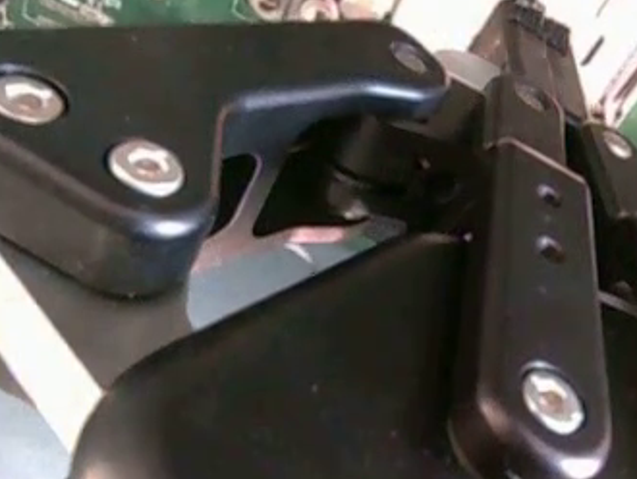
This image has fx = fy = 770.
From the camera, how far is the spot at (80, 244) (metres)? 0.086 metres or so.
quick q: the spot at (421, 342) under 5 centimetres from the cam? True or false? False.
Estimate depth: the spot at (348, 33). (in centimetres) It's about 12.8 centimetres away.
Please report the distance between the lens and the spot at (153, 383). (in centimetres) I'd estimate 7.2 centimetres.
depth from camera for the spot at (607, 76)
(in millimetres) The depth is 175 millimetres.
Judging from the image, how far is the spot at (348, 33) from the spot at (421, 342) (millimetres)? It's about 63 millimetres.
